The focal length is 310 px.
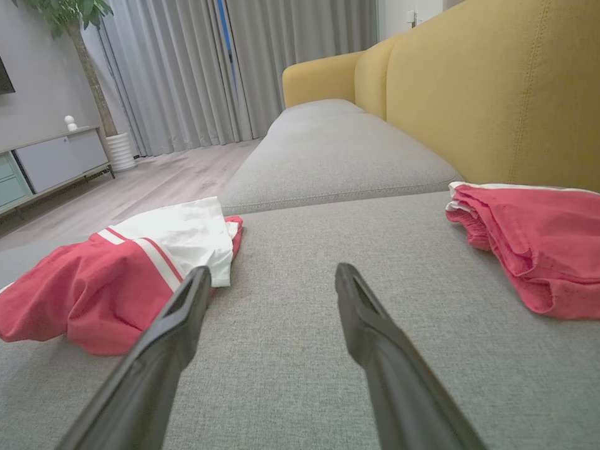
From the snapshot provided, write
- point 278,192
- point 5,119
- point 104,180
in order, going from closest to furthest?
1. point 278,192
2. point 5,119
3. point 104,180

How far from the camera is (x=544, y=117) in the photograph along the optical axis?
54.2 cm

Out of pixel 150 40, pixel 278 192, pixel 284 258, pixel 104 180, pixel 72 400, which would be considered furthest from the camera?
pixel 150 40

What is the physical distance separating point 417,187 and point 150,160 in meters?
3.524

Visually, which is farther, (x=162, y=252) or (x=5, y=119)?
(x=5, y=119)

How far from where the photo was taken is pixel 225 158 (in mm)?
2893

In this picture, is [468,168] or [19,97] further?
[19,97]

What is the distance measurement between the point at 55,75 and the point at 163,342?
3.702m

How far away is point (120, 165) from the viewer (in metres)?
3.090

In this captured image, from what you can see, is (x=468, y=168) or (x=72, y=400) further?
(x=468, y=168)

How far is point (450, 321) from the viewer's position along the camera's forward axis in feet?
0.760

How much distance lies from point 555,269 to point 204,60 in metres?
3.899

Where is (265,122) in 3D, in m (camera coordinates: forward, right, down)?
(3.676, -0.413, -1.188)

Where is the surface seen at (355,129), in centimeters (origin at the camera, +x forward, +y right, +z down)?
(111.5, 18.8, -32.8)

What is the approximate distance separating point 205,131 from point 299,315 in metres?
3.870

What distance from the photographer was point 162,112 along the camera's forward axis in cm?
366.1

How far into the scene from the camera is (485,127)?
63.7 cm

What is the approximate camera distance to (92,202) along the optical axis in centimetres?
219.2

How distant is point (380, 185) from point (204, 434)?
1.865 feet

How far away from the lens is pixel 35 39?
8.229 feet

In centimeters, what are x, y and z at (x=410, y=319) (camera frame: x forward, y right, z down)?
(23.6, 8.2, 7.1)

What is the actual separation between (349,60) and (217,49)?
5.395ft

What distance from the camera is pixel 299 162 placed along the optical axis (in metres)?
0.786
